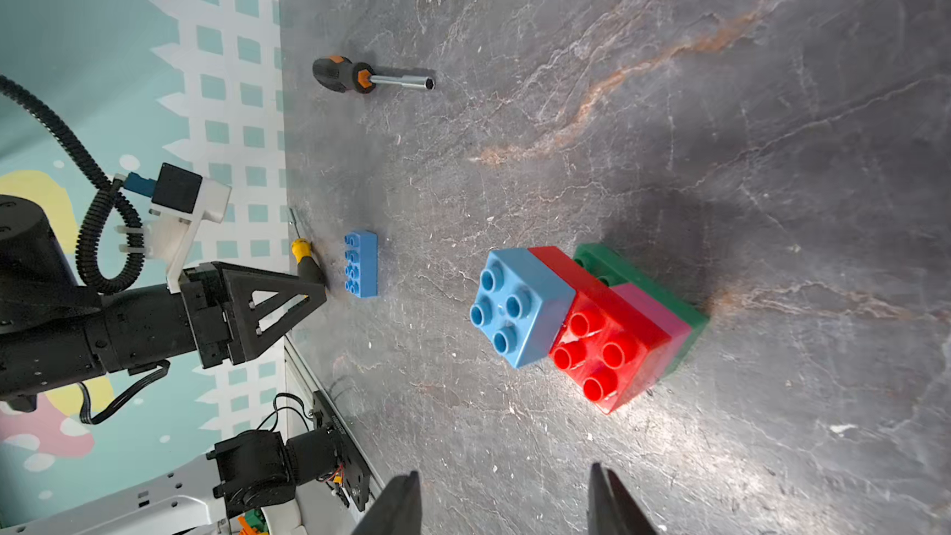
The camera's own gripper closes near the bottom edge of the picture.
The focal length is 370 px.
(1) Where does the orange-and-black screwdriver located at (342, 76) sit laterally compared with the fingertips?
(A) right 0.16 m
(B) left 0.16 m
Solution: (B) left 0.16 m
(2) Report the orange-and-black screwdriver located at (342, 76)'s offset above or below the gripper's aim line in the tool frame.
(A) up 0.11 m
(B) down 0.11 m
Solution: (A) up 0.11 m
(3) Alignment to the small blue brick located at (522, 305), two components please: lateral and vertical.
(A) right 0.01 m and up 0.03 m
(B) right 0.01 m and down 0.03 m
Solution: (A) right 0.01 m and up 0.03 m
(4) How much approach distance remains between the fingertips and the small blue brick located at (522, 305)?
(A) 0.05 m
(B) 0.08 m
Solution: (A) 0.05 m
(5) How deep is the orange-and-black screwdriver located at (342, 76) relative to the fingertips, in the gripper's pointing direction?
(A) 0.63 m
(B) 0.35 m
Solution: (B) 0.35 m
